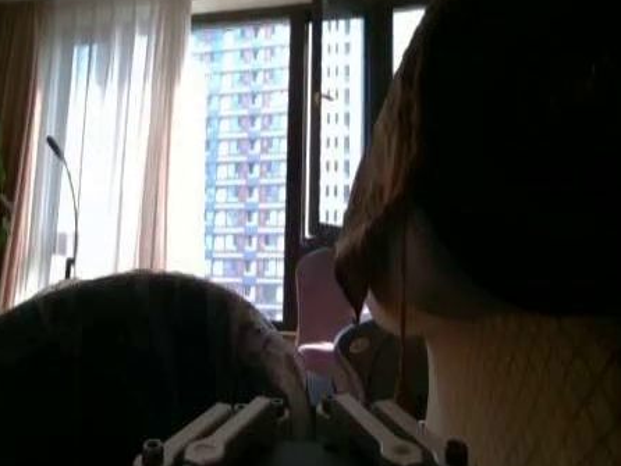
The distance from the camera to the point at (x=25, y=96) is 309 centimeters.
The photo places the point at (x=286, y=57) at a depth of 329 centimeters.
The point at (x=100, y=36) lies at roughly 323 centimeters from the camera.
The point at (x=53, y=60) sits 322 centimeters from the camera.
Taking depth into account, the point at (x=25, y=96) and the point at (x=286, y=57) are 191 centimeters apart.
